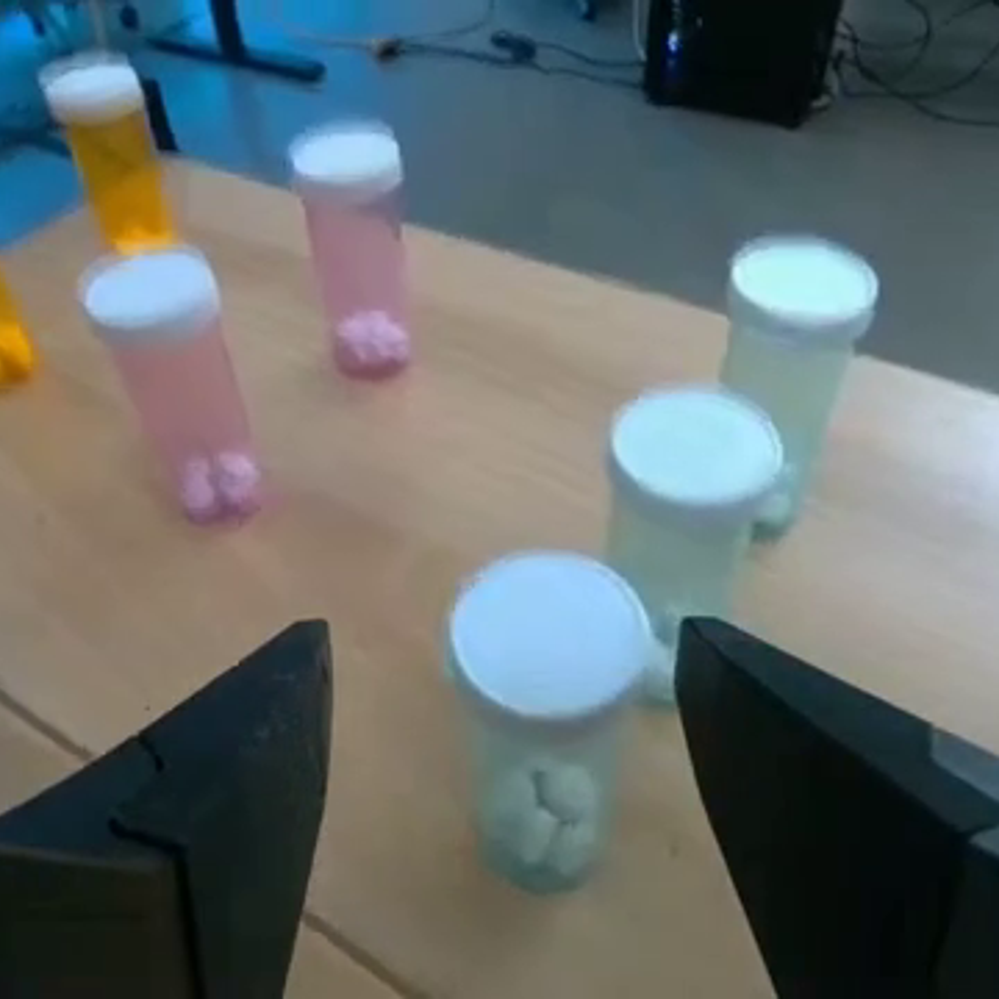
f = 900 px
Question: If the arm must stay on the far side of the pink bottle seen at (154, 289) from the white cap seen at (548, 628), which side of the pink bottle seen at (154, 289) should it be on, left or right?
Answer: Left

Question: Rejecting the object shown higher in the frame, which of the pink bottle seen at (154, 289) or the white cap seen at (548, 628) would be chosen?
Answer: The white cap

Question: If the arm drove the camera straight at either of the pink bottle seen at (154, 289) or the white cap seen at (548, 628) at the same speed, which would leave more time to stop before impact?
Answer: The pink bottle

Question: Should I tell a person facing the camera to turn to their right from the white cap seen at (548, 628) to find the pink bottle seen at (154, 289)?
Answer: Yes

